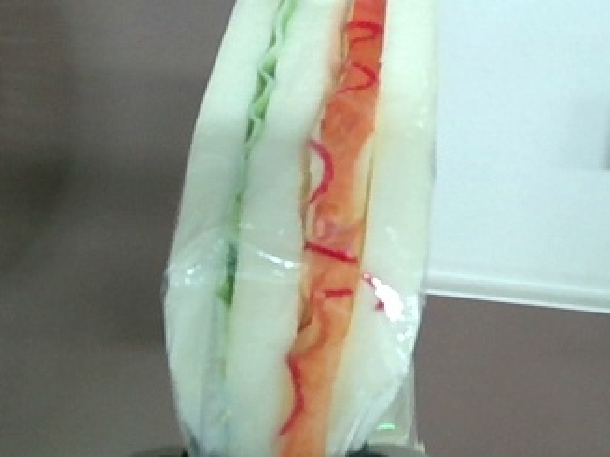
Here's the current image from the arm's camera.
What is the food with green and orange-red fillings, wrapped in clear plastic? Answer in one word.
Sandwich
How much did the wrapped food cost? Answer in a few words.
Can't tell from the photo
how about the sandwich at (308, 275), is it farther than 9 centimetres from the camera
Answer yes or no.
Yes.
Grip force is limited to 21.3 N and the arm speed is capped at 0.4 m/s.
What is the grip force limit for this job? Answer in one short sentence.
The grip force limit is 21.3 N.
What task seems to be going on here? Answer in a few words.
Picking up a wrapped sandwich
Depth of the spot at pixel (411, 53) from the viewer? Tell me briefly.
It's roughly 15.5 centimetres from the lens.
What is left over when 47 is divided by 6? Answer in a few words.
A remainder of 5
